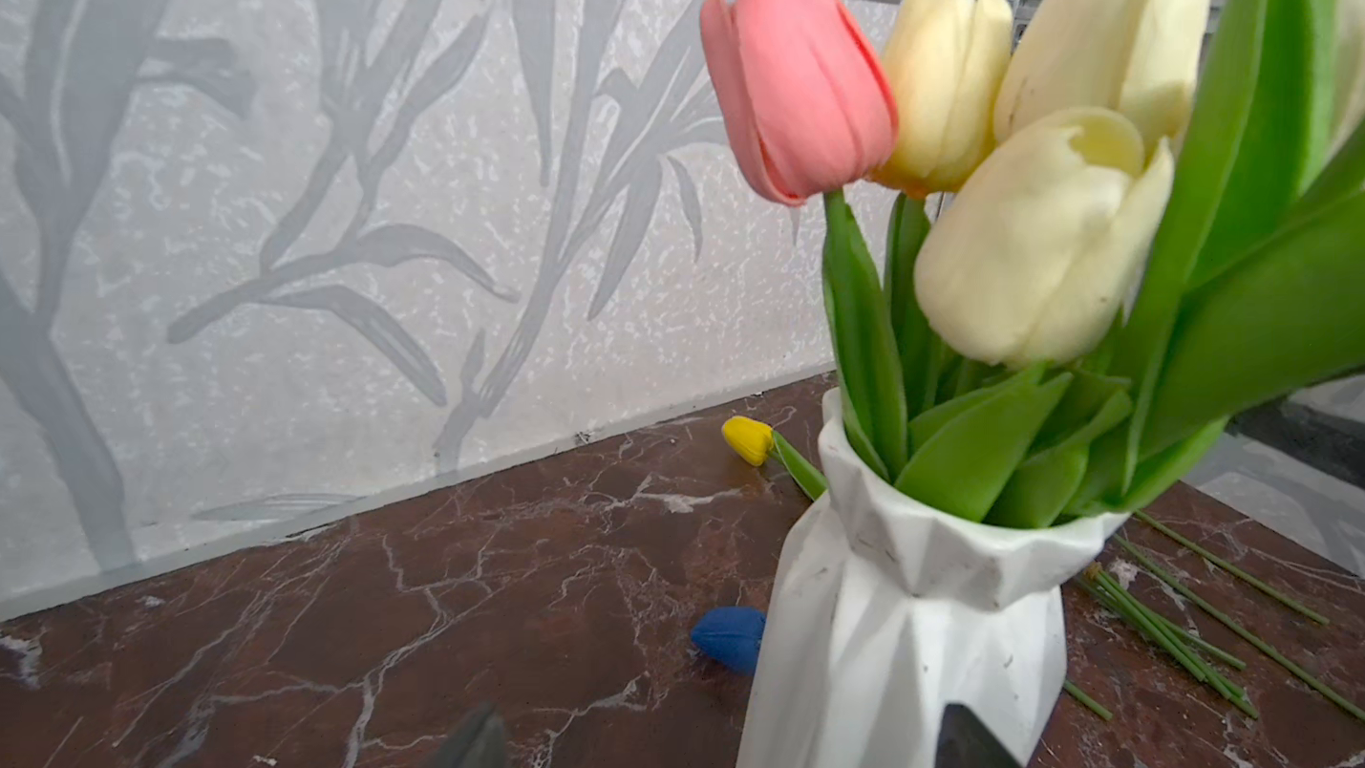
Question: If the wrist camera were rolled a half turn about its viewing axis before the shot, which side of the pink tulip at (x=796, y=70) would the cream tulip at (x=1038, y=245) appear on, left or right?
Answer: left

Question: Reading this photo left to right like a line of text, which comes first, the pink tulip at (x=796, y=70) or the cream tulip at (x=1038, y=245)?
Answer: the pink tulip

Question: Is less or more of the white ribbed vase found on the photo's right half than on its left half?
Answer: more

